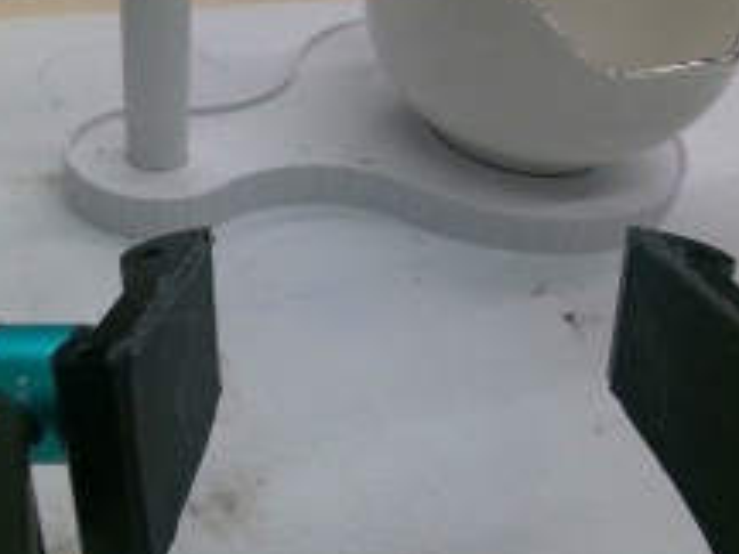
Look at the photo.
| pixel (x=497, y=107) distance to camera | 23.8 centimeters |
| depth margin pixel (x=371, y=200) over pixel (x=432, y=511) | 8.5 centimeters |
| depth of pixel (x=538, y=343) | 23.0 centimeters |
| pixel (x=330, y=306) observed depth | 22.5 centimeters |
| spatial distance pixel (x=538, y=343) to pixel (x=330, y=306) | 6.5 centimeters |
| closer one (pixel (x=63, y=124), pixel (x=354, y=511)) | pixel (x=354, y=511) |
